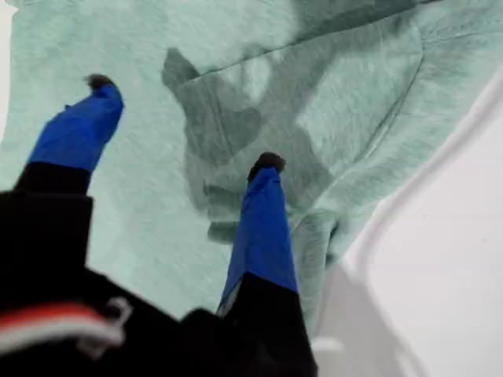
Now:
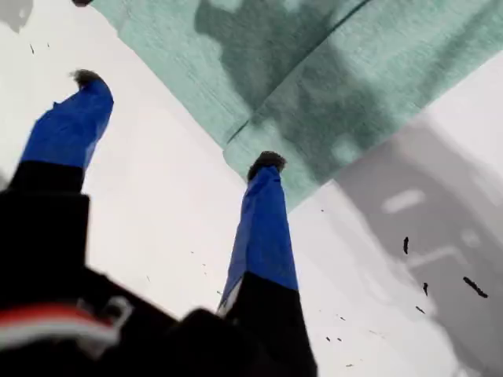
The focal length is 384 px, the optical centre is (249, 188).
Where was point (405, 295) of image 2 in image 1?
out of view
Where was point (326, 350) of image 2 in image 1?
out of view
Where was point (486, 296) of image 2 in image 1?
out of view
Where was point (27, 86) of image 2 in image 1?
out of view
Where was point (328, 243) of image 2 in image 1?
out of view
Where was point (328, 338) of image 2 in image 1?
out of view
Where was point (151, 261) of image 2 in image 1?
out of view
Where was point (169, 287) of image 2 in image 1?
out of view
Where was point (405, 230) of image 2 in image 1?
out of view
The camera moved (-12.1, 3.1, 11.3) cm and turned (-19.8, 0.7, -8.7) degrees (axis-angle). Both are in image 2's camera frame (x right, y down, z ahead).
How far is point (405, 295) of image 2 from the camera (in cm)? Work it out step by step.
Match in image 1: out of view, so can't triangulate
Depth by eye ≈ 22.6 cm
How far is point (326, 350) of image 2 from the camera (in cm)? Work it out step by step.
Match in image 1: out of view, so can't triangulate
Depth by eye ≈ 28.3 cm
